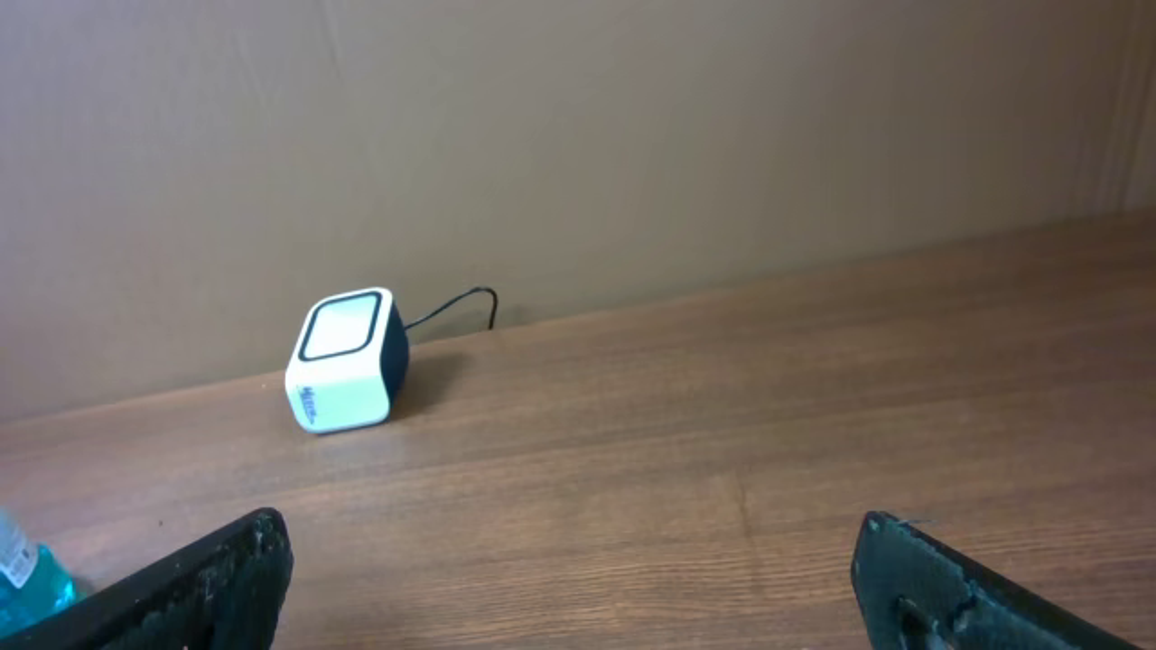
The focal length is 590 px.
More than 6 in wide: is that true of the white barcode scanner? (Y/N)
N

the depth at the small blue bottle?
roughly 14.6 in

